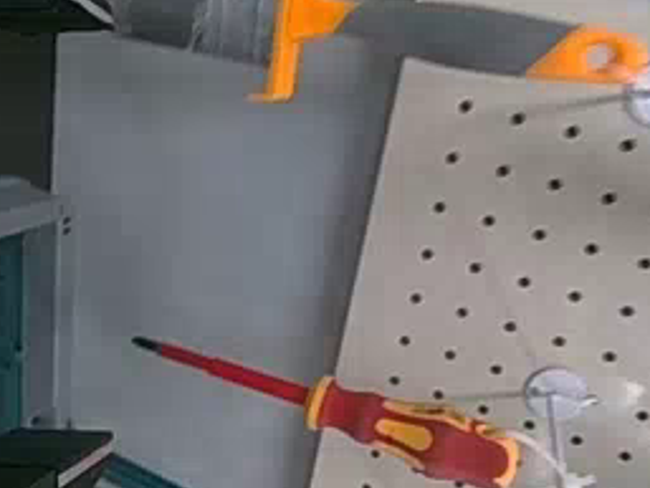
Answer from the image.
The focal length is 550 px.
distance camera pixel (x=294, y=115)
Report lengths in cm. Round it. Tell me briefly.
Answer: The camera sees pixel (x=294, y=115) at a depth of 36 cm.
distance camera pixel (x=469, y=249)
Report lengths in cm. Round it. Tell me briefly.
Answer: The camera sees pixel (x=469, y=249) at a depth of 31 cm.
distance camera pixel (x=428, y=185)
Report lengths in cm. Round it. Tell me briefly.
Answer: The camera sees pixel (x=428, y=185) at a depth of 31 cm.
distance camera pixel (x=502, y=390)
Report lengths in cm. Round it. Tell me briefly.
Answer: The camera sees pixel (x=502, y=390) at a depth of 32 cm.
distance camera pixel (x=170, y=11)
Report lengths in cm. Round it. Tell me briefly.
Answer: The camera sees pixel (x=170, y=11) at a depth of 24 cm.
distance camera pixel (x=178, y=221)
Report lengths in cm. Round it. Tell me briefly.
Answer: The camera sees pixel (x=178, y=221) at a depth of 41 cm.
